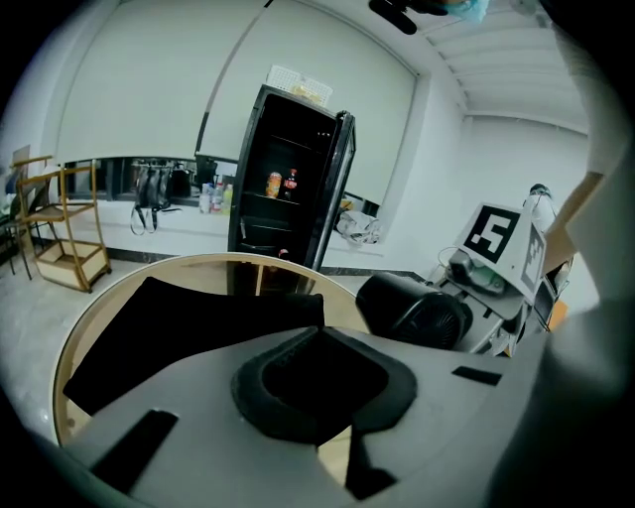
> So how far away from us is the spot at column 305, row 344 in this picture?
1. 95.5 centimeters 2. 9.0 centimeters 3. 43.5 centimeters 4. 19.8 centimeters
2. 9.0 centimeters
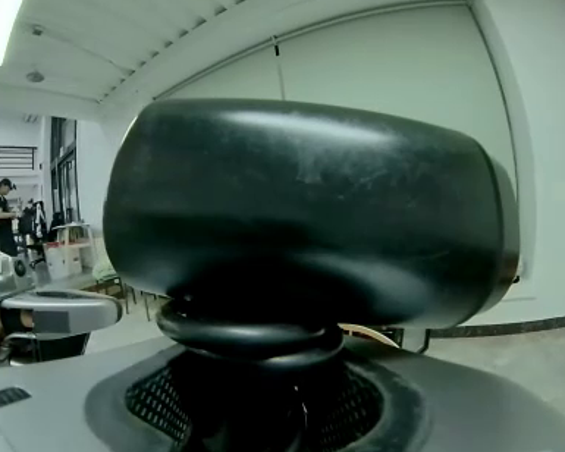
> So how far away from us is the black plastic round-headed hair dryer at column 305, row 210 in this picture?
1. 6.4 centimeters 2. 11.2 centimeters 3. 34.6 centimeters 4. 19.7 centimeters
1. 6.4 centimeters
